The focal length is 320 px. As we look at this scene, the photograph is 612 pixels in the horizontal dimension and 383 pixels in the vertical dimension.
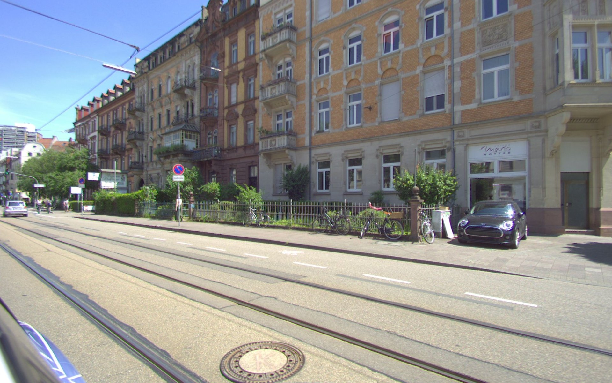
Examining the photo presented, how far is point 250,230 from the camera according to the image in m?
14.8

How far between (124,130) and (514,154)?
46743 mm

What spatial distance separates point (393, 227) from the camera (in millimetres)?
11428

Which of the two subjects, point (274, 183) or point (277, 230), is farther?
point (274, 183)

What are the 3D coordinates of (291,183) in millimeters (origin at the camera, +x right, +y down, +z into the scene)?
(-619, -462, 20993)

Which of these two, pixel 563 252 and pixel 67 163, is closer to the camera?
pixel 563 252

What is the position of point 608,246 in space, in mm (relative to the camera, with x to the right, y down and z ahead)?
(8997, 1585, 9331)

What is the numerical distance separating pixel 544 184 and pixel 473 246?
6831mm

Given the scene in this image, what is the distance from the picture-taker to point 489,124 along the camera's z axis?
14842 millimetres

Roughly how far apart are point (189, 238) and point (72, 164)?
44.6 meters

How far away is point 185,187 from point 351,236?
14.8 m

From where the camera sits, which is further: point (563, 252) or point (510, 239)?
point (510, 239)

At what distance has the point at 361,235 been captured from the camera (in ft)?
39.0

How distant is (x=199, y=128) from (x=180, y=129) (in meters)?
1.92

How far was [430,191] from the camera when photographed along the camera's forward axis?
519 inches

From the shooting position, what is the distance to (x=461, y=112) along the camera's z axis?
616 inches

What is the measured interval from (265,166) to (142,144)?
23.3m

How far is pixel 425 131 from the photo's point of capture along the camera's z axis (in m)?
16.8

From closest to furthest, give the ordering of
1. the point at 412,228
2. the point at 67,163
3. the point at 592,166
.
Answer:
the point at 412,228 < the point at 592,166 < the point at 67,163

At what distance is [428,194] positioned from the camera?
1308cm

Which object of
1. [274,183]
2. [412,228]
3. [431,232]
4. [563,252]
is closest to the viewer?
[563,252]

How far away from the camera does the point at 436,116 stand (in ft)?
54.3

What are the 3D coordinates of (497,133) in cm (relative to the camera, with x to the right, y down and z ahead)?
(902, -253, 1459)
